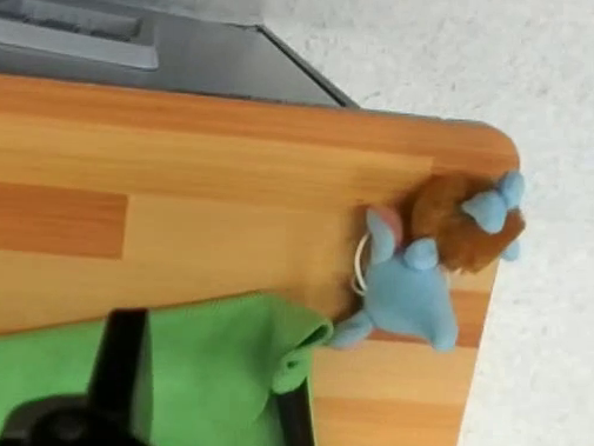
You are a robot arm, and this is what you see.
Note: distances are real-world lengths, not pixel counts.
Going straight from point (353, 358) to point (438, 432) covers 6 cm.
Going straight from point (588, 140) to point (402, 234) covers 78 cm.
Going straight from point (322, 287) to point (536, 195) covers 77 cm.
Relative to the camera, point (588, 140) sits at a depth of 110 cm.
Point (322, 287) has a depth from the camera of 40 cm.
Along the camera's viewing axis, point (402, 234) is 39 cm out.
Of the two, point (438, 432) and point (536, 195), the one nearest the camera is point (438, 432).
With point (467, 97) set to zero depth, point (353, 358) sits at -65 cm.
